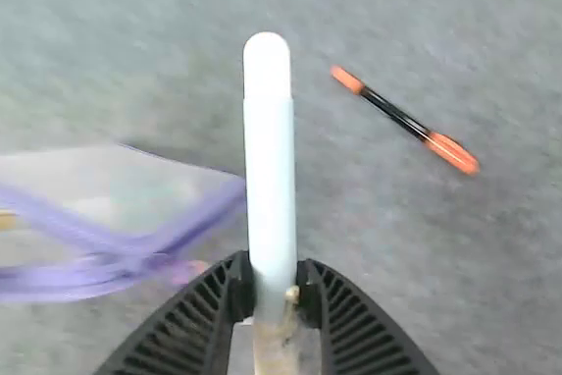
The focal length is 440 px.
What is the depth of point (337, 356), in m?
0.092
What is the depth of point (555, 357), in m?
0.307
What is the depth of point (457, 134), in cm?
35.5
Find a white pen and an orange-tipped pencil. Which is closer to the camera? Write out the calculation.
White pen: pixel (269, 158), depth ~ 12.0 cm
Orange-tipped pencil: pixel (401, 119), depth ~ 35.9 cm
Comparison: 12.0 < 35.9
Answer: white pen
